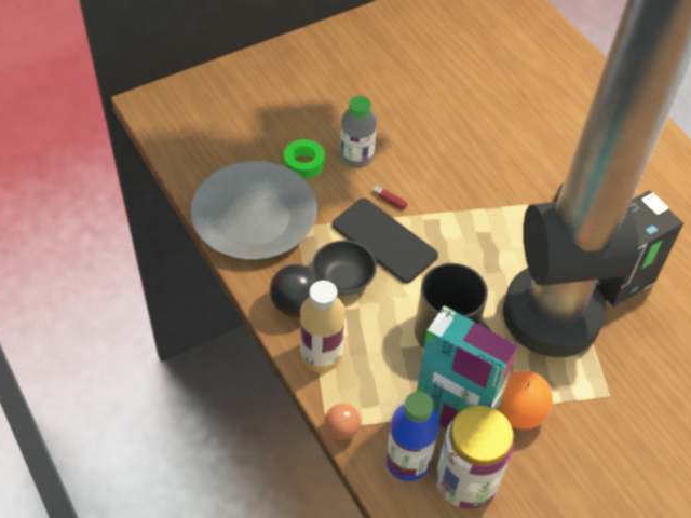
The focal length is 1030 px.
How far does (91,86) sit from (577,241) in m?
1.77

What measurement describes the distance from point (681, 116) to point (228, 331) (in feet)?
4.22

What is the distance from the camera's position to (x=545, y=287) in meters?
1.22

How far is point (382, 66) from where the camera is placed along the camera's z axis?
1577mm

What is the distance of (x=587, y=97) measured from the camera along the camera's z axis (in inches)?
61.10

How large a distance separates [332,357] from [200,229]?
0.27 metres

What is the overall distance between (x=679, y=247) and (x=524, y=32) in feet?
1.49

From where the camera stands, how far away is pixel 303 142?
1452 mm

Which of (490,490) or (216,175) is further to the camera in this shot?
(216,175)

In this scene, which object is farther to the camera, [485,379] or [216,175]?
[216,175]

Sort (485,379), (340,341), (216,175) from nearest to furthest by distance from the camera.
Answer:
(485,379) < (340,341) < (216,175)

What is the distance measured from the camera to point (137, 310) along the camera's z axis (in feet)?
7.24

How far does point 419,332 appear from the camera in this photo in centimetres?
126.7

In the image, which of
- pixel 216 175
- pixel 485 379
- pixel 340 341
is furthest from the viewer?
pixel 216 175

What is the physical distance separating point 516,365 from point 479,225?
221mm

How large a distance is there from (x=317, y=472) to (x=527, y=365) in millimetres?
831

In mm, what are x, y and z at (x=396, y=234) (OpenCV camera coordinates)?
(69, -32, 1373)

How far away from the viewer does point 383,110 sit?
1522 mm

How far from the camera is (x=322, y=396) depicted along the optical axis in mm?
1235

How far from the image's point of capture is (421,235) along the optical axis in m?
1.38

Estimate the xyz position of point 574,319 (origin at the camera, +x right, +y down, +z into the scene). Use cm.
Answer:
(28.1, 7.5, 126.2)

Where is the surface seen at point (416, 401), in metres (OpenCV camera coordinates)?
(0.074, 0.150, 1.080)
